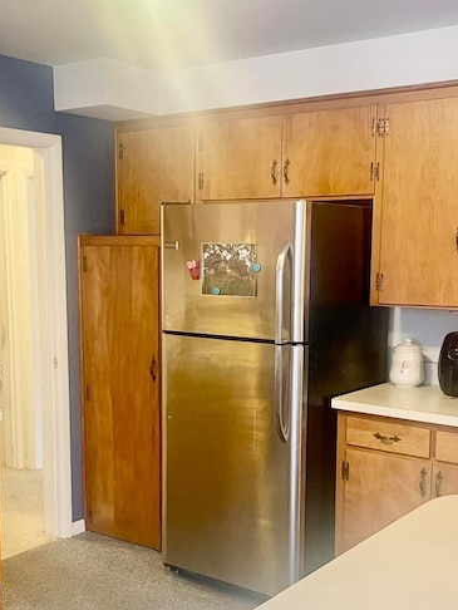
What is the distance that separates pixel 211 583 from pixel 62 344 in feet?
4.65

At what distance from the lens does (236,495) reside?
3293 millimetres

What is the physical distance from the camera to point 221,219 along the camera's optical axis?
129 inches

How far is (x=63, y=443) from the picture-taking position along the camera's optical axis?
402 centimetres

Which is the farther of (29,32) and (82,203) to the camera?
(82,203)

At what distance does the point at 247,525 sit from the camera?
3265mm

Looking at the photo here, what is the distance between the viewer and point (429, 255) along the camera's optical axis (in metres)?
3.24

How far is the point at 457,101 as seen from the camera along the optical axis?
10.3 feet

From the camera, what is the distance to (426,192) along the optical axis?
3238 millimetres

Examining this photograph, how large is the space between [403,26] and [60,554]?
2.87 m

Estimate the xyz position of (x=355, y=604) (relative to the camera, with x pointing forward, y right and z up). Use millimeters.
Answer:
(1274, 214, -505)

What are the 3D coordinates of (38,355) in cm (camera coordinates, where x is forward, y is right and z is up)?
(515, -126, -34)

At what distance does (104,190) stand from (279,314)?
153 cm

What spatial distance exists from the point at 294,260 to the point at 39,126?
5.06 ft

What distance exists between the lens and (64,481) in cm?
404

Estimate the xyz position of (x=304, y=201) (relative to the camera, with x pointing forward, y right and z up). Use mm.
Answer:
(3095, 297, 405)

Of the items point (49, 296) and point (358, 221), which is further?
point (49, 296)

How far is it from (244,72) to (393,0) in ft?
3.36

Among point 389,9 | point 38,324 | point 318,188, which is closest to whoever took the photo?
point 389,9

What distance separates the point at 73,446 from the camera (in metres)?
4.06

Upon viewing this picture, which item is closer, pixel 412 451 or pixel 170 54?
pixel 412 451

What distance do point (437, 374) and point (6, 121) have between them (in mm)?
2300

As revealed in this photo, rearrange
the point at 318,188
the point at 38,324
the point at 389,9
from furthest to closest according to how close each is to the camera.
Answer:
the point at 38,324
the point at 318,188
the point at 389,9
